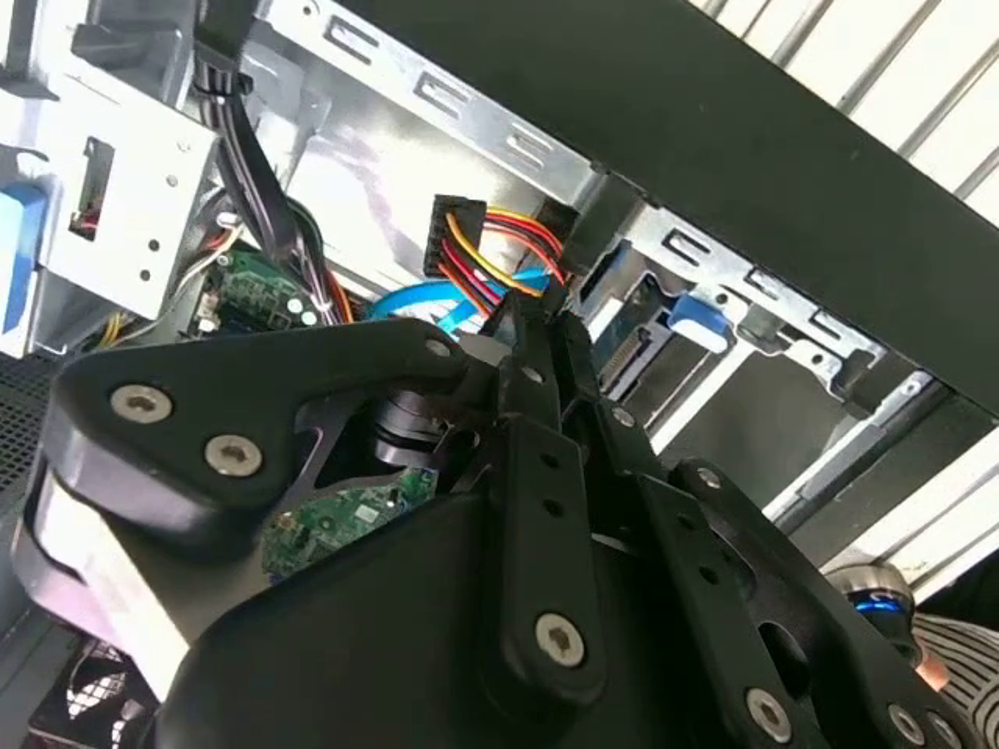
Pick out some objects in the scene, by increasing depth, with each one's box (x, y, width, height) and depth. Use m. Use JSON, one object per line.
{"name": "metal drive bracket", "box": [258, 0, 340, 206], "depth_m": 0.132}
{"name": "metal drive bracket", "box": [623, 204, 262, 178], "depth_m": 0.152}
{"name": "metal drive bracket", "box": [0, 56, 217, 262], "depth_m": 0.154}
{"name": "blue plastic latch", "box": [667, 295, 62, 59], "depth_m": 0.169}
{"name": "blue cable", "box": [368, 268, 180, 64], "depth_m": 0.203}
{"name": "black cable bundle", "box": [195, 0, 150, 325], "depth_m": 0.214}
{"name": "white wire rack", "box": [691, 0, 308, 225], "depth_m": 0.282}
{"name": "green circuit board", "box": [220, 250, 91, 81], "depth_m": 0.333}
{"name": "green circuit board", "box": [262, 468, 175, 116], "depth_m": 0.422}

